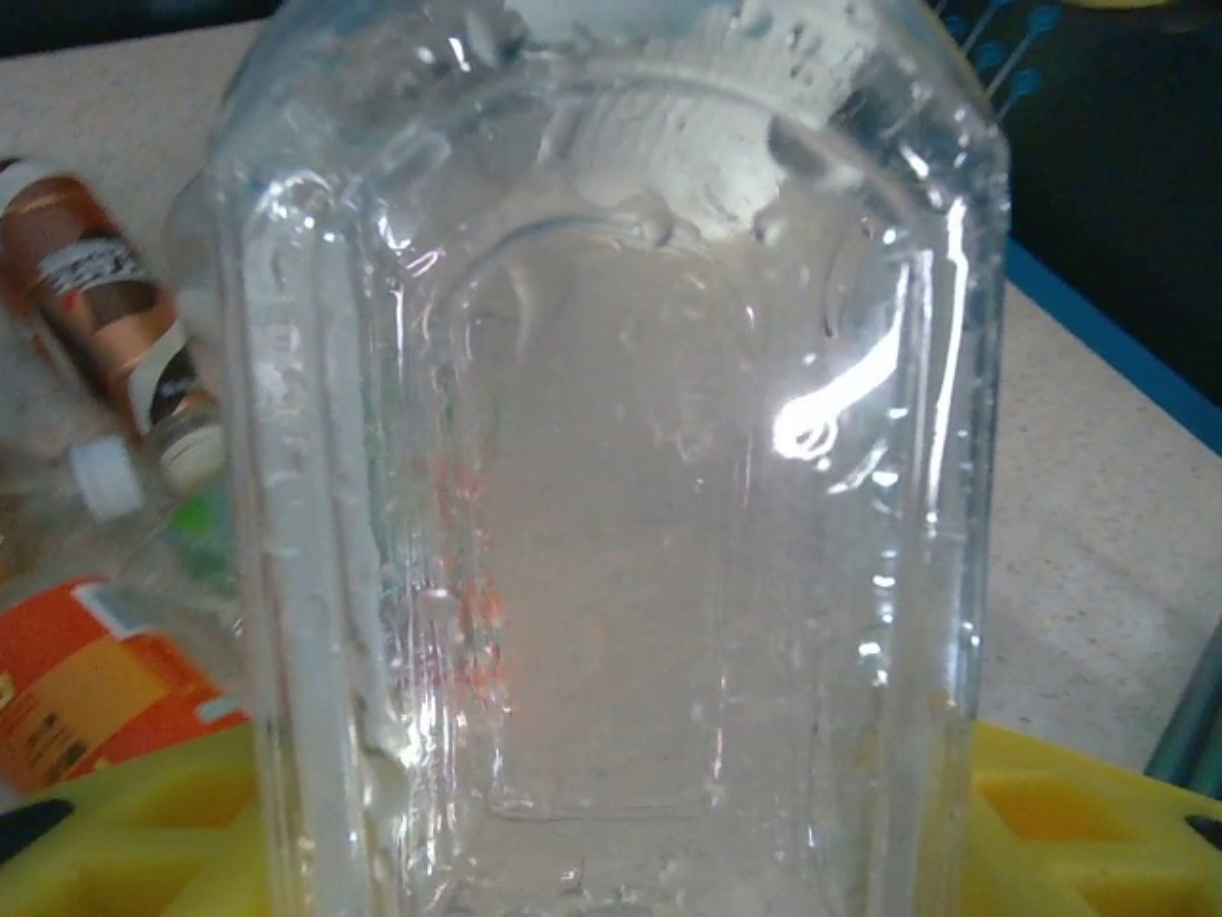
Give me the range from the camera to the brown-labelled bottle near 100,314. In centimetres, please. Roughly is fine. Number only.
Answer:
30
